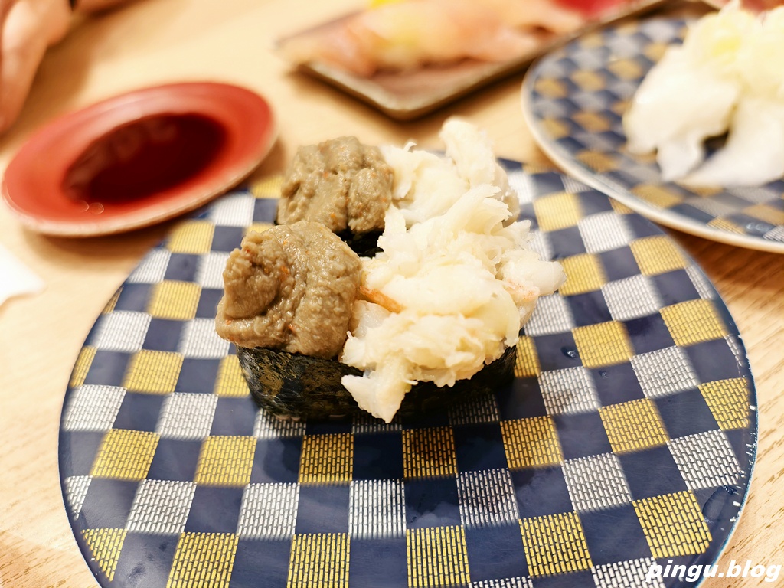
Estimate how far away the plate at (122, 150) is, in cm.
20.0
